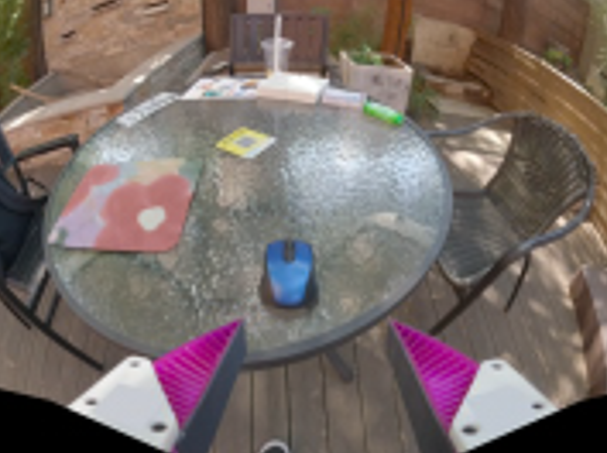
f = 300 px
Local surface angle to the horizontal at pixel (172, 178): 1 deg
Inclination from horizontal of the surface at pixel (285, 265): 8 deg
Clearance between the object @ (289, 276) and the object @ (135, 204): 5 inches
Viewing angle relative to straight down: 43 deg
